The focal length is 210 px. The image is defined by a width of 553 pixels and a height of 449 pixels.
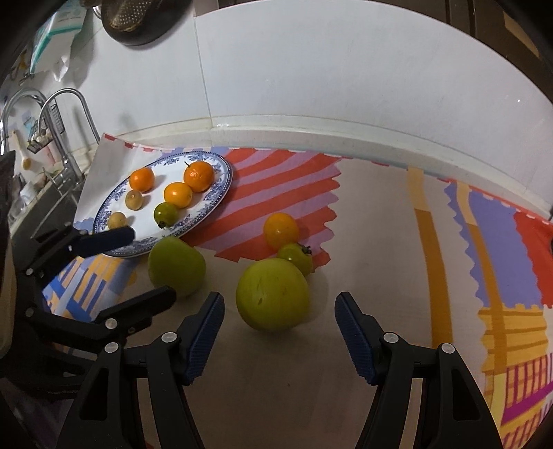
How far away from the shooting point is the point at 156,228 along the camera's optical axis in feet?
0.710

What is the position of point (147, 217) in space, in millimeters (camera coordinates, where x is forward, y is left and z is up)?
(234, 170, 26)

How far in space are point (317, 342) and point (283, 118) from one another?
0.284 metres

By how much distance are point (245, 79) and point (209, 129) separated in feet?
0.348

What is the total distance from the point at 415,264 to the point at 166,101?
1.460ft

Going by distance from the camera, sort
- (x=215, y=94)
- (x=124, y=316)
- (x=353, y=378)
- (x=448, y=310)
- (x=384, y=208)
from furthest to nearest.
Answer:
(x=215, y=94) → (x=384, y=208) → (x=448, y=310) → (x=353, y=378) → (x=124, y=316)

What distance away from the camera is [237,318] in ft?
0.498

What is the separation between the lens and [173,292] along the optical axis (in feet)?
0.391

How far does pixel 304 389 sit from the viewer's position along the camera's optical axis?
0.377 feet

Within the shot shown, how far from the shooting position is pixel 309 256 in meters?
0.161

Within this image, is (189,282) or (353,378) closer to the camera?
(353,378)

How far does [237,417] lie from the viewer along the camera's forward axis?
0.102m

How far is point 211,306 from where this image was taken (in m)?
0.097

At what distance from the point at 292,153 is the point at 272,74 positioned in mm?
121

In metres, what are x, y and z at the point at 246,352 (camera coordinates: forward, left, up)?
(0.134, 0.023, -0.081)

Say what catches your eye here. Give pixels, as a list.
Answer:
- small green tomato (297, 257)

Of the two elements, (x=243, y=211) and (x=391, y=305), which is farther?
(x=243, y=211)

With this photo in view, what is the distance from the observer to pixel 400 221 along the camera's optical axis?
208 millimetres
